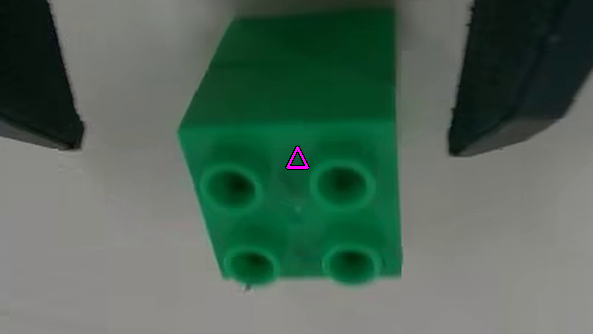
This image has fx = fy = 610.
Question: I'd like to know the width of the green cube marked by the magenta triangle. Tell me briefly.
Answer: Around 3.3 cm, I'd say.

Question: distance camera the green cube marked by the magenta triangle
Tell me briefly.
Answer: Approximately 9.3 cm.

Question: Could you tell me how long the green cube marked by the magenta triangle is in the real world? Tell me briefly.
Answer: 5.0 cm end to end.

